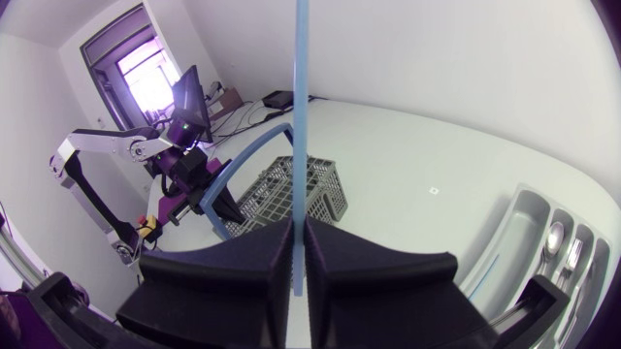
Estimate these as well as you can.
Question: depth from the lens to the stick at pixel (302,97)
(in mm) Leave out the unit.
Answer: 86

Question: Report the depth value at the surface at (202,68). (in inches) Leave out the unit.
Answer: 92.7

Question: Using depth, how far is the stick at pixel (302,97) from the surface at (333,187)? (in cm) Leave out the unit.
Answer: 33.1

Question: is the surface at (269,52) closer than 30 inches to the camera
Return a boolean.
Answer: false

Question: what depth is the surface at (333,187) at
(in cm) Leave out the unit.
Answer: 40.4

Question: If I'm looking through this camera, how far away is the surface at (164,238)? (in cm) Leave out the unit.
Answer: 60.7

